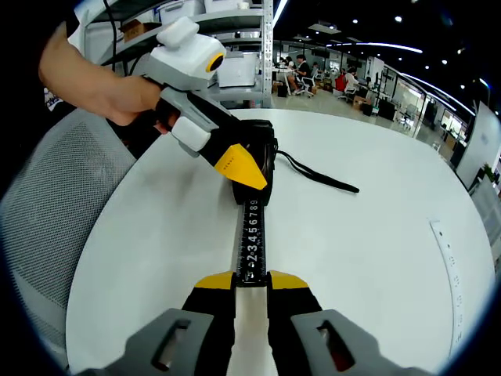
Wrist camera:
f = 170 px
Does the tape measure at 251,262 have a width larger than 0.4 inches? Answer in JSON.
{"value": true}

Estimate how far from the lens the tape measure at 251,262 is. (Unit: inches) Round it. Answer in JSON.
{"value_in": 5}

